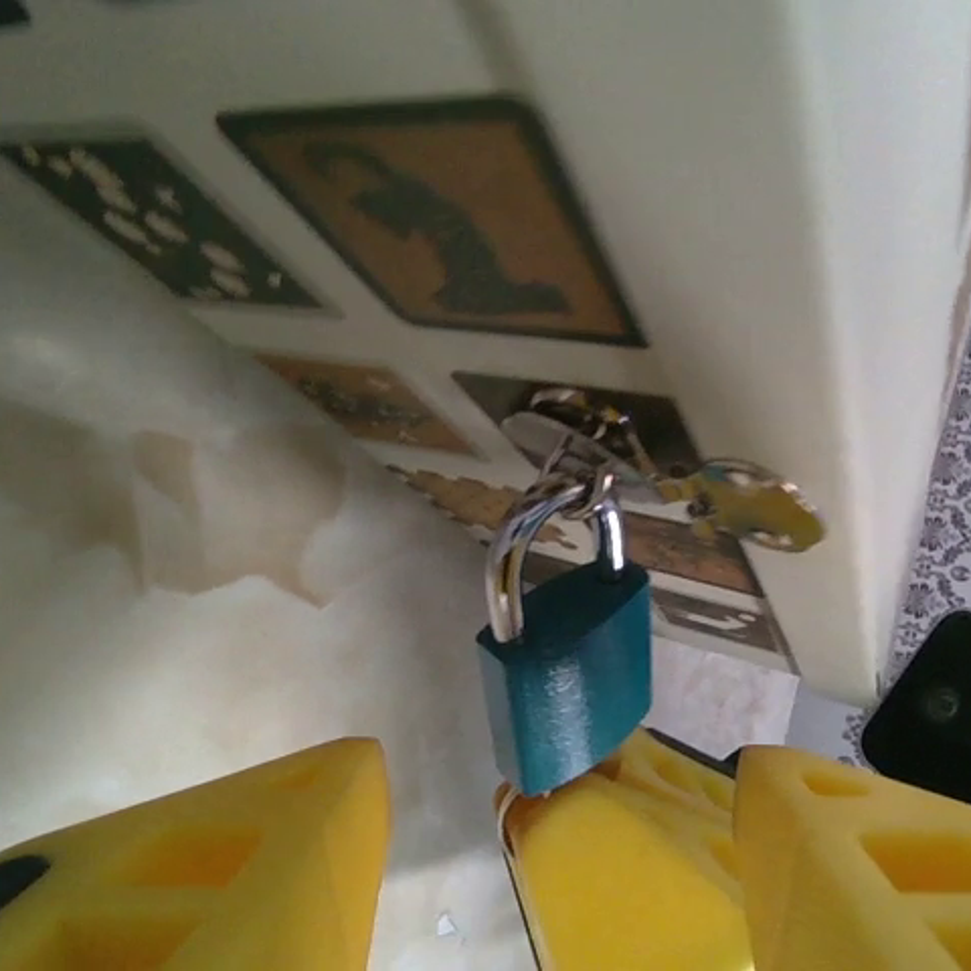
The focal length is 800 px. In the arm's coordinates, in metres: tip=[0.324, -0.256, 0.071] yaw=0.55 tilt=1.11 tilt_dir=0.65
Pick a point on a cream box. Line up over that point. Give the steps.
Cream box: at (791, 243)
Going straight down, the gripper lands at: (220, 660)
Gap right in the picture: about -0.013 m, ignoring height (the point only appears right of the landing spot because of the viewpoint)
Gap up in the picture: about 0.062 m
Picture right, in the arm's axes = (cos(yaw), sin(yaw)) = (cos(0.55), sin(0.55)) = (0.853, 0.523)
Picture up, in the arm's axes = (-sin(yaw), cos(yaw)) = (-0.523, 0.853)
Move = gap right * picture right + gap up * picture up = -0.013 * (0.853, 0.523) + 0.062 * (-0.523, 0.853) = (-0.044, 0.046) m
Goal = tip + move = (0.324, -0.256) + (-0.044, 0.046) = (0.280, -0.210) m
Distance to move = sqrt((-0.044)^2 + 0.046^2) = 0.064 m
Already lined up (within 0.02 m)? 0.064 >= 0.02, so no
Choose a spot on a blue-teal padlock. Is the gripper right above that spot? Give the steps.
Blue-teal padlock: at (569, 678)
Going straight down, the gripper lands at: (220, 660)
Gap right in the picture: about 0.010 m
Gap up in the picture: about 0.008 m, ignoring height (the point only appears below the landing spot because of the viewpoint)
Picture right, in the arm's axes = (cos(yaw), sin(yaw)) = (cos(0.55), sin(0.55)) = (0.853, 0.523)
Picture up, in the arm's axes = (-sin(yaw), cos(yaw)) = (-0.523, 0.853)
Move = gap right * picture right + gap up * picture up = 0.010 * (0.853, 0.523) + 0.008 * (-0.523, 0.853) = (0.004, 0.012) m
Goal = tip + move = (0.324, -0.256) + (0.004, 0.012) = (0.328, -0.244) m
Distance to move = sqrt(0.004^2 + 0.012^2) = 0.013 m
Lined up (within 0.02 m)? 0.013 < 0.02, so yes
